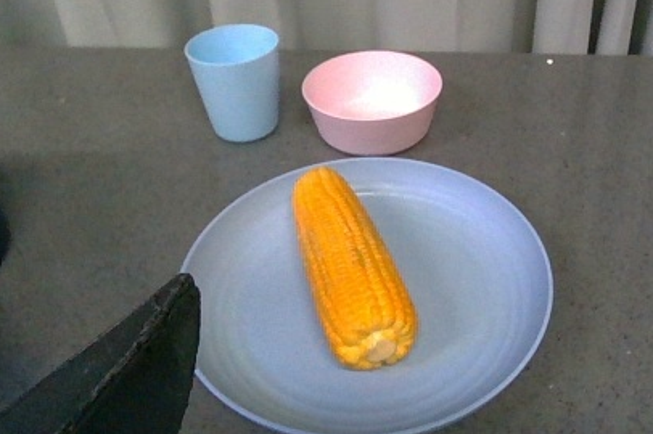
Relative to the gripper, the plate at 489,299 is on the right.
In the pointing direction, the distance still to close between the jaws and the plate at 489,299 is 22.1 centimeters.
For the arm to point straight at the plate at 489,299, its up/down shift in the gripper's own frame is 21.2 centimeters down.
